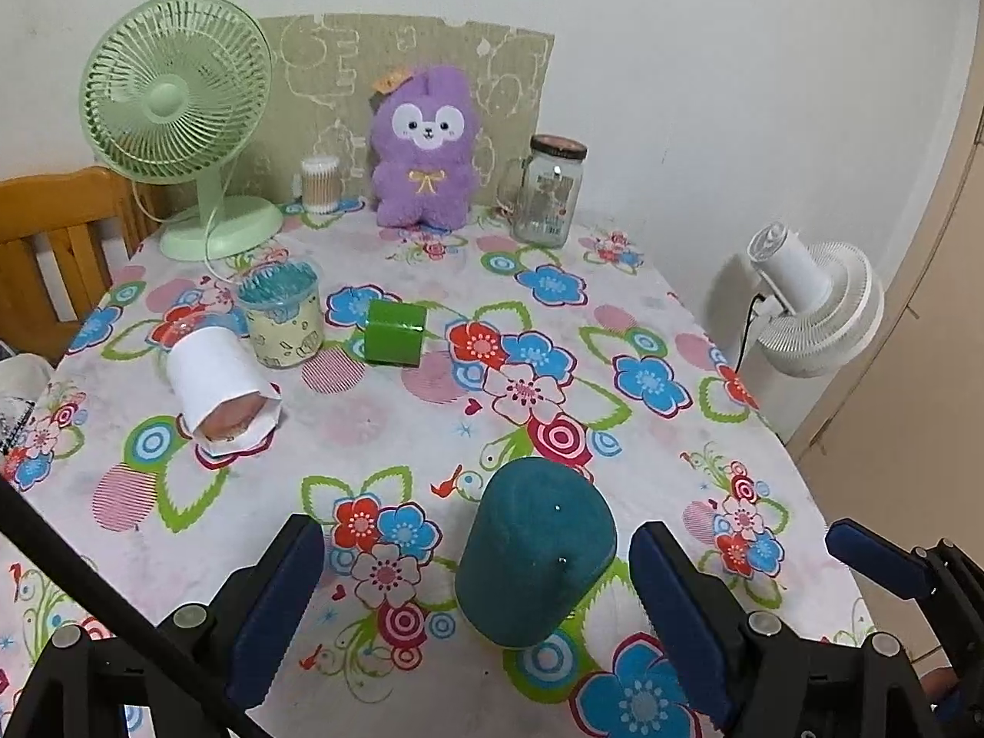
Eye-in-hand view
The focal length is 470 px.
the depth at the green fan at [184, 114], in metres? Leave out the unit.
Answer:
0.340
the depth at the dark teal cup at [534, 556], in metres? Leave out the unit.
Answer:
0.176
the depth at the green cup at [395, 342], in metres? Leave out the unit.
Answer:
0.375
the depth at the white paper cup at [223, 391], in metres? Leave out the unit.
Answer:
0.274
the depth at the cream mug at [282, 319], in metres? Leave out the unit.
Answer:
0.341
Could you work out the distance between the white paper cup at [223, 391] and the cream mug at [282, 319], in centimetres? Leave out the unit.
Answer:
8.8
